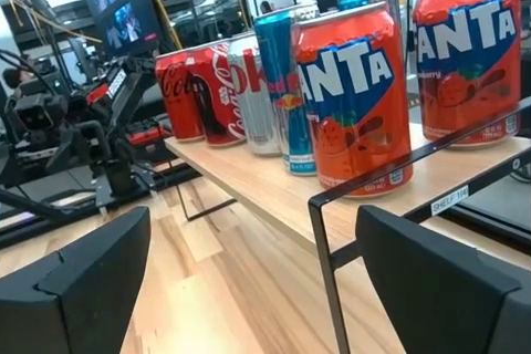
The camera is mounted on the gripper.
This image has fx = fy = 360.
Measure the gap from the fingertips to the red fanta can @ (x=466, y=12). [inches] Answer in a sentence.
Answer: Measured at the fingertips, my distance to the red fanta can @ (x=466, y=12) is 9.1in.
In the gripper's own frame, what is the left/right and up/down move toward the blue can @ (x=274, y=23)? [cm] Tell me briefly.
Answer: Move the gripper 2.8cm to the right and 5.5cm up.
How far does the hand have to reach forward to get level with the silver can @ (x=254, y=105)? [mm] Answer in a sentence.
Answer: In the gripper's forward direction, the gap from the tips to the silver can @ (x=254, y=105) measures 252mm.
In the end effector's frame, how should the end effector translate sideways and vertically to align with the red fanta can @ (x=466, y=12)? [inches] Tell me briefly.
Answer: Shift 6.0in to the right and 2.5in up.
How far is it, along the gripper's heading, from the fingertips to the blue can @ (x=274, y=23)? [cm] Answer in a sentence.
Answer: Counting only the direction the gripper points, the blue can @ (x=274, y=23) is ahead of the jaw tips by 19.5cm.
